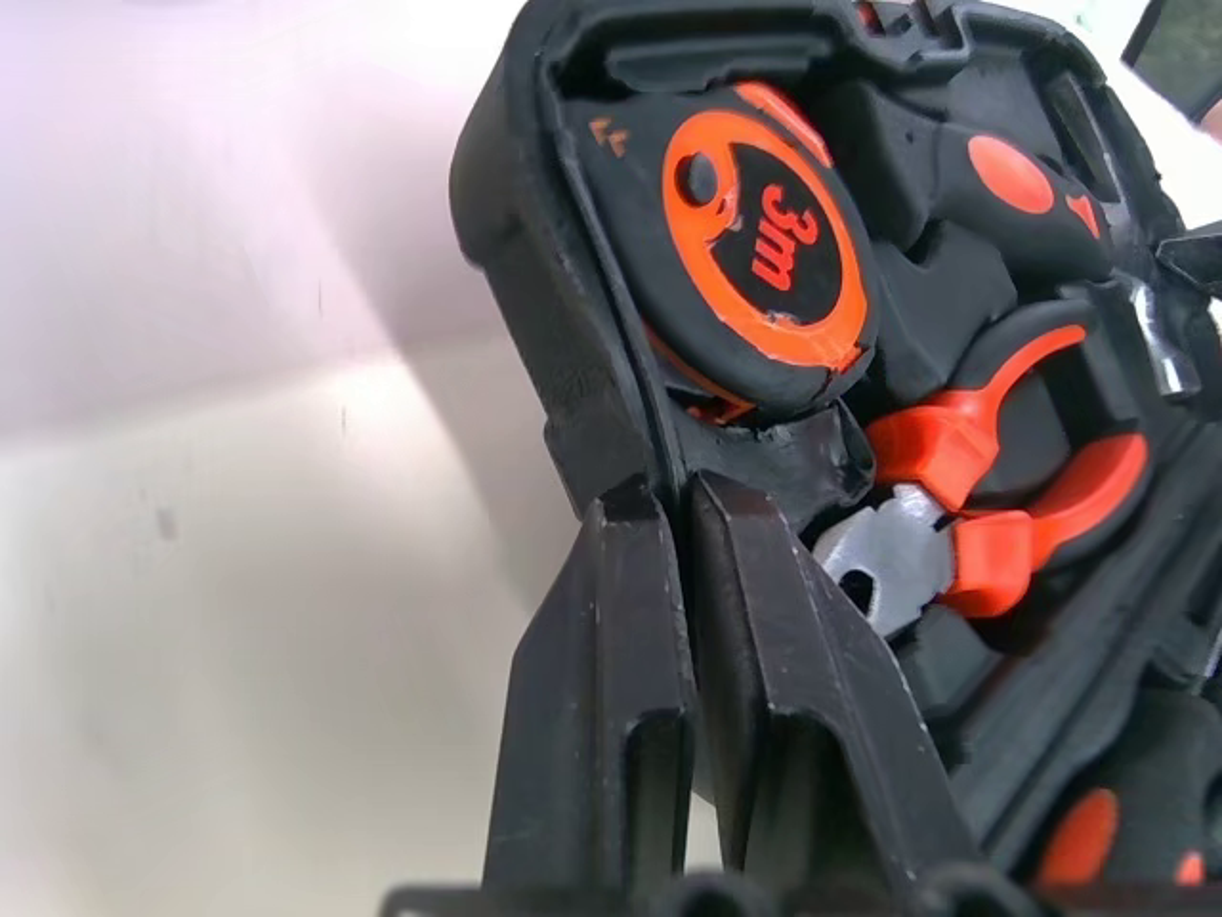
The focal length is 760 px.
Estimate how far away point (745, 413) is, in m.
0.11
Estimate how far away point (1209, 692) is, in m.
0.14
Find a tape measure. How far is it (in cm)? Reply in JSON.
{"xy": [728, 214], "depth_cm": 11.1}
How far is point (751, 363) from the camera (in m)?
0.11
